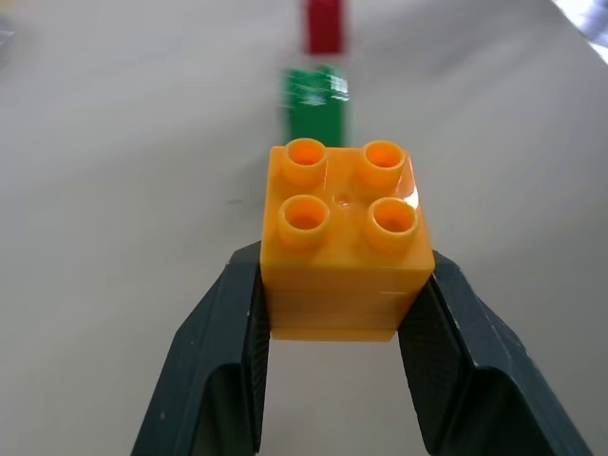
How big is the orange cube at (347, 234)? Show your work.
Physical span ≈ 4.5 cm
Endpoints: (347, 148), (347, 339)
Span in pixels = 339 - 148 = 191 px
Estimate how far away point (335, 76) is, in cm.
19.5
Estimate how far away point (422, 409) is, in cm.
7.3
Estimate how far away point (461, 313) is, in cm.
6.5
